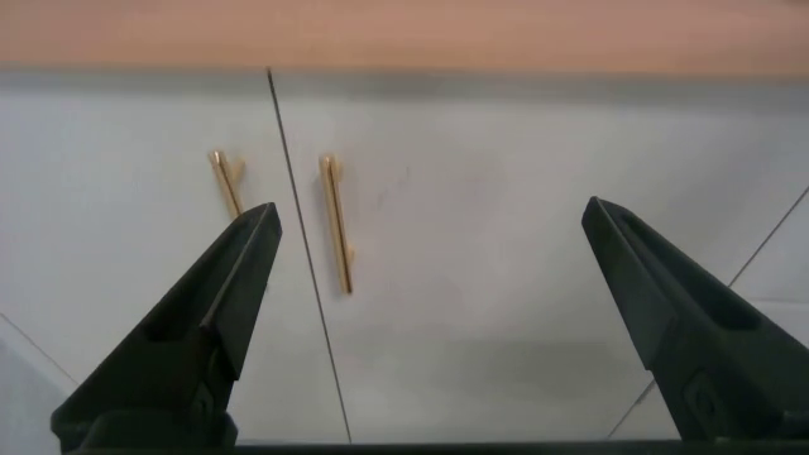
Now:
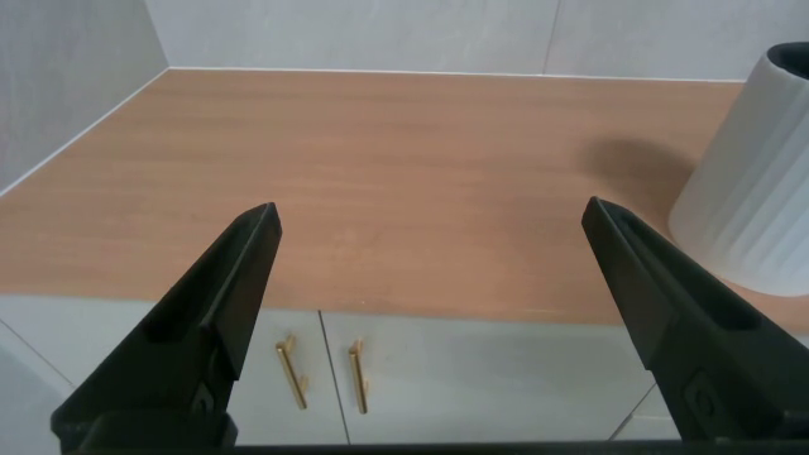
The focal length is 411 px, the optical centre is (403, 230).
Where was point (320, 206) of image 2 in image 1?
out of view
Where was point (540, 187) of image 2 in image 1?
out of view
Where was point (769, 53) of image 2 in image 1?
out of view
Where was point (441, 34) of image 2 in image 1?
out of view
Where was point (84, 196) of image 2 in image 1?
out of view
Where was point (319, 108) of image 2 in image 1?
out of view
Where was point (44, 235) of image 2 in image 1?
out of view
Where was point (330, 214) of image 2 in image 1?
out of view
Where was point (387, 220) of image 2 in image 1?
out of view
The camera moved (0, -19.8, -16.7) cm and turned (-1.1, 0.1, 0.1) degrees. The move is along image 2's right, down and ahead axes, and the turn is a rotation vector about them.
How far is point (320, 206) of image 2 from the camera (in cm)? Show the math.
In image 1: out of view, so can't triangulate
Depth ≈ 50.3 cm
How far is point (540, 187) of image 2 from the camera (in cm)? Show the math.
In image 1: out of view, so can't triangulate
Depth ≈ 53.4 cm
